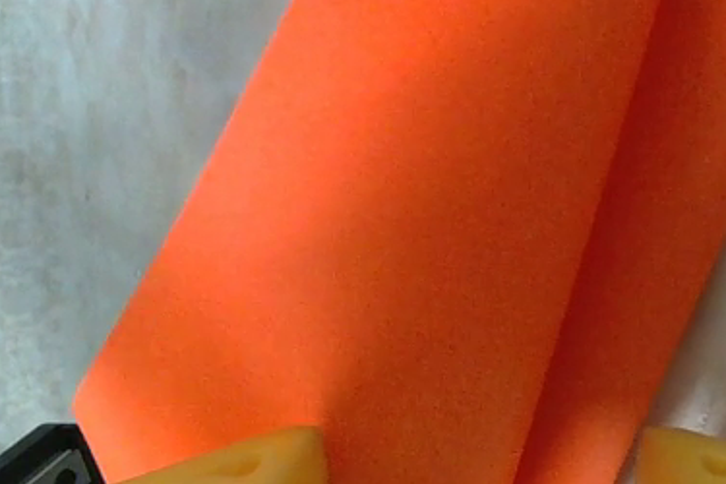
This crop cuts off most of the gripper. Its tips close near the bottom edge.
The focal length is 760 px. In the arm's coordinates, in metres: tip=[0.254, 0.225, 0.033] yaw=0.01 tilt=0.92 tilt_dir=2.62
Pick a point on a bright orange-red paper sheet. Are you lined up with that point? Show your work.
Bright orange-red paper sheet: pixel (442, 248)
Going straight down, the gripper lands at: (519, 453)
Error right in the image ~ -0.002 m
Error up in the image ~ 0.027 m
Image right, in the arm's axes = (cos(yaw), sin(yaw)) = (cos(0.01), sin(0.01)) = (1.000, 0.010)
Image up, in the arm's axes = (-sin(yaw), cos(yaw)) = (-0.010, 1.000)
Move = error right * image right + error up * image up = -0.002 * (1.000, 0.010) + 0.027 * (-0.010, 1.000) = (-0.002, 0.027) m
Goal = tip + move = (0.254, 0.225) + (-0.002, 0.027) = (0.252, 0.252) m
Length of the move = sqrt((-0.002)**2 + 0.027**2) = 0.027 m
Lined up (within 0.02 m)? 0.027 >= 0.02, so no
